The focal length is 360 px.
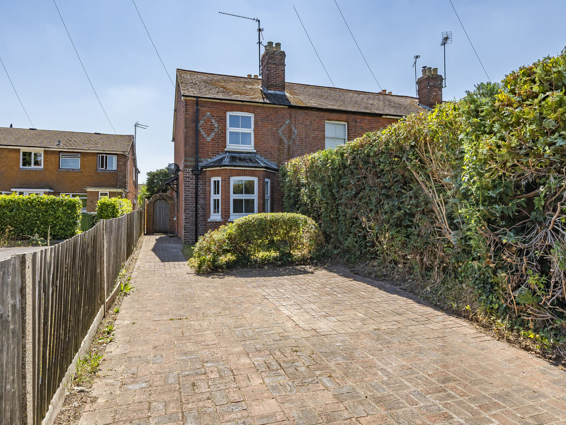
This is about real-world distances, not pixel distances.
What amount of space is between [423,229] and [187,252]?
8.93m

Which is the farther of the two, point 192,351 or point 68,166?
point 68,166

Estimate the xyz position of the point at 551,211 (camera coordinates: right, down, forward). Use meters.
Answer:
(3.02, -0.01, 4.04)

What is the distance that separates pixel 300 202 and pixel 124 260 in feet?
18.9

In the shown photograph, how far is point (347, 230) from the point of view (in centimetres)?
937

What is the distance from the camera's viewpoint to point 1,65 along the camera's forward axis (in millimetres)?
11302

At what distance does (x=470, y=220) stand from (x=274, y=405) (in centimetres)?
358

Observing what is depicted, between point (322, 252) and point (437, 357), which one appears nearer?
point (437, 357)

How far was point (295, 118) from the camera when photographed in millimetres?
16806

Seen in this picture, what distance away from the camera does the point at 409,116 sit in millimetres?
6898

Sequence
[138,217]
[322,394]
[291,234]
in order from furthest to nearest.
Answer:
[138,217], [291,234], [322,394]

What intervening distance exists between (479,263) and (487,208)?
823 mm

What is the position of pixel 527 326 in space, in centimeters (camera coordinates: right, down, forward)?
(299, 139, 438)

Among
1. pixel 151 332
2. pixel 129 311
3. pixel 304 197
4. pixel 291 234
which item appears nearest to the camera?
pixel 151 332

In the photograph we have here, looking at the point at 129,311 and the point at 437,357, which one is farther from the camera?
the point at 129,311

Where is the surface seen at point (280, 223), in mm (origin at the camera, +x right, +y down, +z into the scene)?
(-78, 294, 9745)

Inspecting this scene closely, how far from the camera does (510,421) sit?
2.79m

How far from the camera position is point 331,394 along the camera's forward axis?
127 inches

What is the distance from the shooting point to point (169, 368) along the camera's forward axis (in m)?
3.76

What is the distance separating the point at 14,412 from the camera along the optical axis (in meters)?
2.09

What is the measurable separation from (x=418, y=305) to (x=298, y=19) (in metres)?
9.29

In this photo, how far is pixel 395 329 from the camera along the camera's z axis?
4909mm

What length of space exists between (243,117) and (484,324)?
13.4 meters
